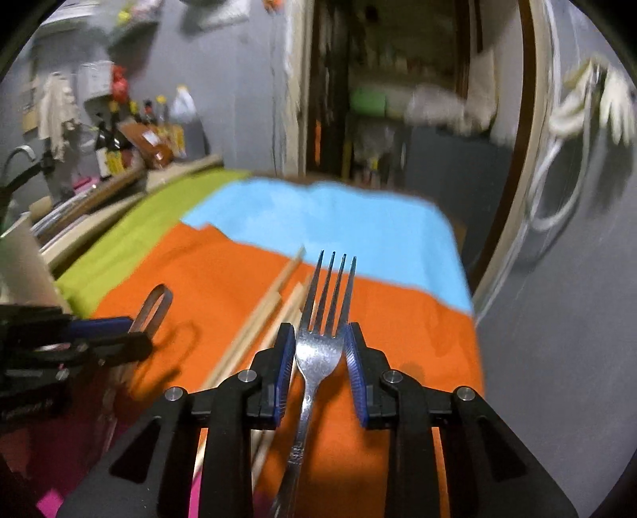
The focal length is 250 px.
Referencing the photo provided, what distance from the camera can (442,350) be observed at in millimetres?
162

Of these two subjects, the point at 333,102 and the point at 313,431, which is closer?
the point at 313,431

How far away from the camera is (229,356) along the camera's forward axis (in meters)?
0.15

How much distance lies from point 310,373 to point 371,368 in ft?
0.14

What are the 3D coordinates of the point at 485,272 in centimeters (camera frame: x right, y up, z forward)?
(59.9, -2.3, 71.6)

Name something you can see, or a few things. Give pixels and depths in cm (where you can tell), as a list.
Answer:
- white cup [24, 271]
- steel fork [319, 351]: 12.4 cm

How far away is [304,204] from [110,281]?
0.885 feet

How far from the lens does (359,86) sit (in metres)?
1.44

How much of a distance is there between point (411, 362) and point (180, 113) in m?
0.81

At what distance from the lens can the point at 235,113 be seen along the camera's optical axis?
59.0cm

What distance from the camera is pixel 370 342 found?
172mm

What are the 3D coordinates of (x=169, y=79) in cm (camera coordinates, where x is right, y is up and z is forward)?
(-49.8, 63.5, 53.5)

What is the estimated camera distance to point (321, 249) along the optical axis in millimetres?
255

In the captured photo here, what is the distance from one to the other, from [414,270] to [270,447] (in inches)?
7.73

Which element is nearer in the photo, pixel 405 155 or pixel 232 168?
pixel 232 168

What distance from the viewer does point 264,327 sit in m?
0.18

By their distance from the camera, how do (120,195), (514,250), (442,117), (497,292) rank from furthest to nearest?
1. (442,117)
2. (497,292)
3. (514,250)
4. (120,195)

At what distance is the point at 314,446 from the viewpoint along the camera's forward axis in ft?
0.37
